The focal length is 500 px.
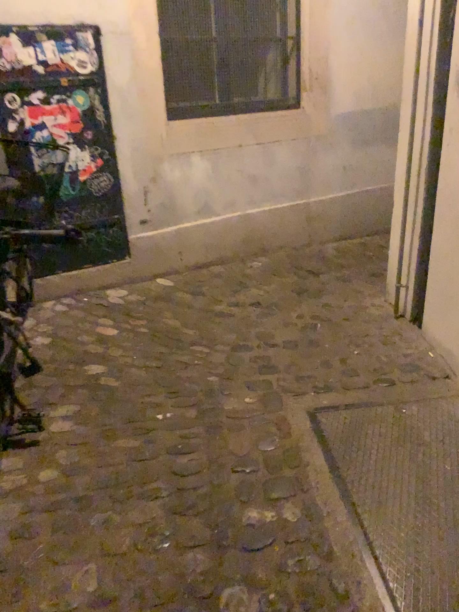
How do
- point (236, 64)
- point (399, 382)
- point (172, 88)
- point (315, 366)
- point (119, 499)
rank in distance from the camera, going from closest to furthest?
point (119, 499) → point (399, 382) → point (315, 366) → point (172, 88) → point (236, 64)

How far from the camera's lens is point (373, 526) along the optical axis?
148cm

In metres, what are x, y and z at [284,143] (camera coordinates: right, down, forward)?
(0.39, -1.09, 3.51)

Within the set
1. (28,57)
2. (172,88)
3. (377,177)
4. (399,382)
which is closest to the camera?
(399,382)

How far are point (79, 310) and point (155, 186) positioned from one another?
89 centimetres

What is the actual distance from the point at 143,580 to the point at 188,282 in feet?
6.59

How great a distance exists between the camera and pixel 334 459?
1.73 m

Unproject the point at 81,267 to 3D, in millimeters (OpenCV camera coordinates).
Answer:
(-867, -186, 2967)

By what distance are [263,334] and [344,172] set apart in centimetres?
190

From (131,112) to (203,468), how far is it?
6.71ft

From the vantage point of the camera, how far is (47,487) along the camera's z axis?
1.66 meters

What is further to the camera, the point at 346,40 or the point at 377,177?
the point at 377,177

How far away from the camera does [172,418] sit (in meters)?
1.99

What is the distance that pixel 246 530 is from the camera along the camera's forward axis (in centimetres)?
151

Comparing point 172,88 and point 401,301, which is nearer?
point 401,301

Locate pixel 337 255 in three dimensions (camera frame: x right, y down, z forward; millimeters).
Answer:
(790, -316, 3664)

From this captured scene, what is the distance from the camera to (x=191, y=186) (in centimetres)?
322

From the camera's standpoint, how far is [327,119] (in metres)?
3.63

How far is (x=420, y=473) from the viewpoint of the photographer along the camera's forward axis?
64.6 inches

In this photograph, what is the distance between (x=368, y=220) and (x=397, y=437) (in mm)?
2709

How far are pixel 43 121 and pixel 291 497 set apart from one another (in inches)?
86.0

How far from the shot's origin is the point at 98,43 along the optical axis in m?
2.66

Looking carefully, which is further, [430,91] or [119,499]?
[430,91]
